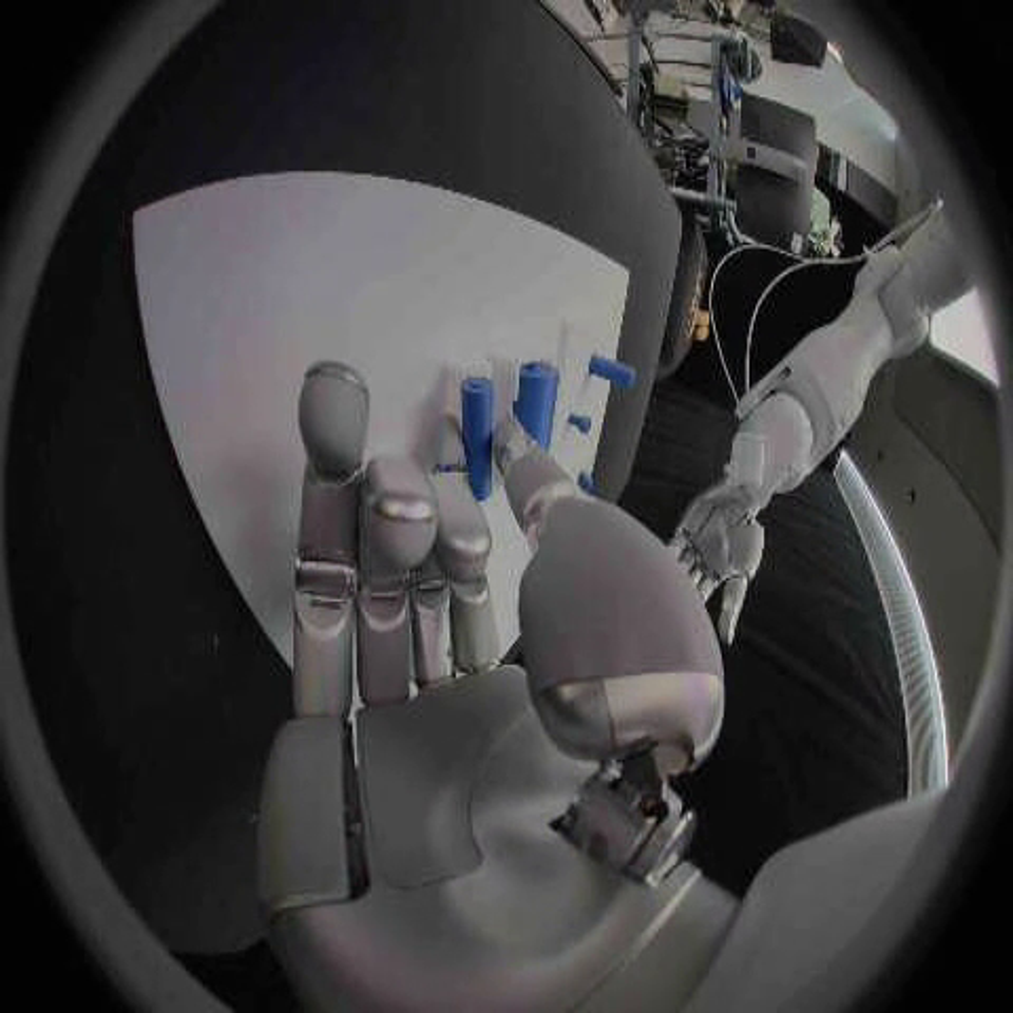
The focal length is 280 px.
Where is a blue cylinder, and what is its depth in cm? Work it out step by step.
Position in the image: (539, 380)
Opposite edges: (516, 401), (554, 406)
Span in the image = √((554 - 516)² + (406 - 401)²) = 38 px
Physical span ≈ 2.2 cm
Depth = focal length × physical span / span in the image = 280 × 2.2 / 38 = 16.2 cm
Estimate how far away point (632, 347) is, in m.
0.378
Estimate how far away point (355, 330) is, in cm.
9.2
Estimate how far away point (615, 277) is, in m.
0.247
